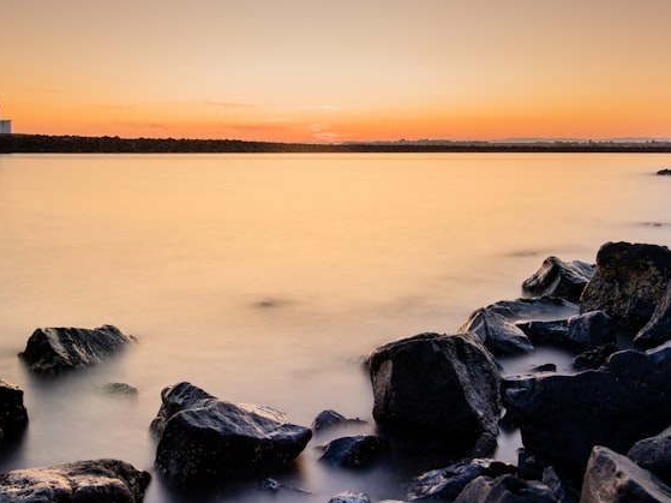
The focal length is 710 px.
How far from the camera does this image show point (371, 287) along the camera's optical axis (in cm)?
1019

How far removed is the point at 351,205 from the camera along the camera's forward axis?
2346 centimetres

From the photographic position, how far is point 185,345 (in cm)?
701

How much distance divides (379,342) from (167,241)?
8161 mm

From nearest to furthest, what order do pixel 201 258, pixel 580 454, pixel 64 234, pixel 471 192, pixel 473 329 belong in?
pixel 580 454
pixel 473 329
pixel 201 258
pixel 64 234
pixel 471 192

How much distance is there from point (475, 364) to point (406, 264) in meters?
7.33

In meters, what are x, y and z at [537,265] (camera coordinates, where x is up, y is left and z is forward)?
(-0.25, -3.44, 12.34)

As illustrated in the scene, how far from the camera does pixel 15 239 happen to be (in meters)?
13.9

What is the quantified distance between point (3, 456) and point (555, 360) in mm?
4285

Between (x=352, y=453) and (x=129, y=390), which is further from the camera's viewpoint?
(x=129, y=390)

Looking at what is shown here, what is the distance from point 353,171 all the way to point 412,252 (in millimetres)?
38772

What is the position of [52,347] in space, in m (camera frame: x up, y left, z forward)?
(-0.79, 2.34, 5.76)

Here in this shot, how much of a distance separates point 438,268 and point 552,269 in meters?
2.99

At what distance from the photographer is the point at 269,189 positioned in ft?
101

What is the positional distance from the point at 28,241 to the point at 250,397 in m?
9.79

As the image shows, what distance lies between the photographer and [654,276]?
708 cm

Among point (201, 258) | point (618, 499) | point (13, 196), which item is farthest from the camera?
point (13, 196)

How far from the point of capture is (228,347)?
7.00 m

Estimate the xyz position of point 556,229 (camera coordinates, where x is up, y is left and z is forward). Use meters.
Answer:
(0.52, -5.37, 17.62)

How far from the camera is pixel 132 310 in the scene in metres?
8.54

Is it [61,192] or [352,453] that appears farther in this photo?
[61,192]

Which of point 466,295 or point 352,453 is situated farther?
point 466,295

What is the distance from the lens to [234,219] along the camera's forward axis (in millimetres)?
18743
